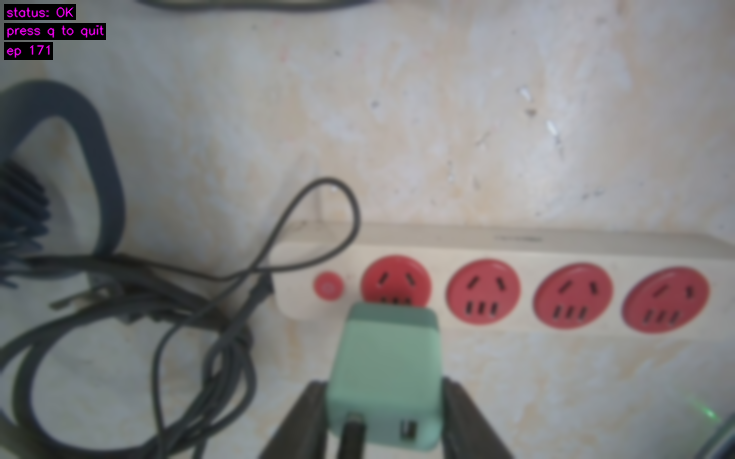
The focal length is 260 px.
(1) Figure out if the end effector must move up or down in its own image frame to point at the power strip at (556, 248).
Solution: up
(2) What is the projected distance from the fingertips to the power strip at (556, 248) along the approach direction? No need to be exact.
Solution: 53 mm
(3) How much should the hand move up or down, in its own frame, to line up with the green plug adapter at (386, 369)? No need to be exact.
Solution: up: 11 mm
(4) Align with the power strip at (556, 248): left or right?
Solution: right
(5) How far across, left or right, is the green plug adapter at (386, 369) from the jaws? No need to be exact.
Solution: right: 4 mm
